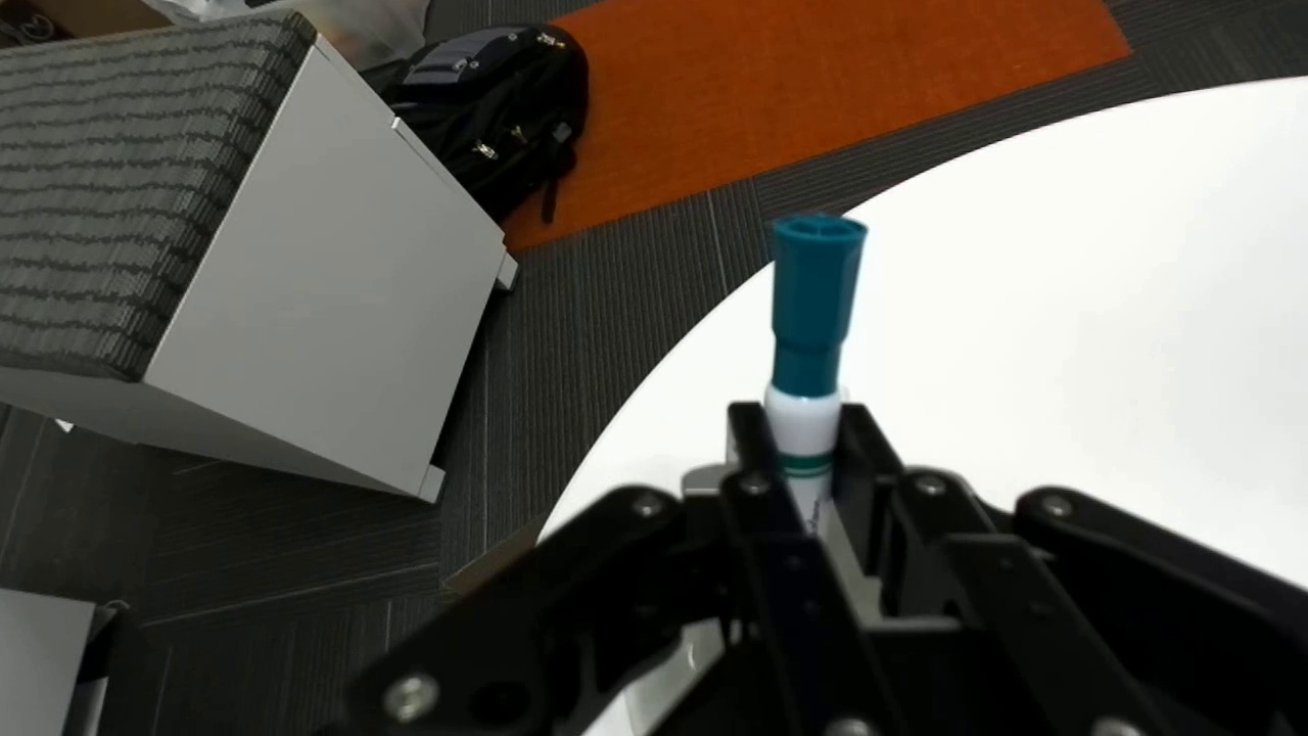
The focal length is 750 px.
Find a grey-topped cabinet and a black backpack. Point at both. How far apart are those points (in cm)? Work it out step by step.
Grey-topped cabinet: pixel (326, 266), depth ~ 93.4 cm
Black backpack: pixel (489, 113), depth ~ 127.1 cm
Difference in the image plane ~ 33.0 cm
Depth difference = 127.1 - 93.4 = 33.7 cm
Straight-line distance = sqrt(difference in the image plane**2 + depth difference**2) = sqrt(33.0**2 + 33.7**2) = 47.2 cm
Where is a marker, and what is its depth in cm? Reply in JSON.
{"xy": [815, 295], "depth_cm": 14.6}
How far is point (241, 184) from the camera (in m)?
0.819
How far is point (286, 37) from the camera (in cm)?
86.4
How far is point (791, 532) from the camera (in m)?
0.114
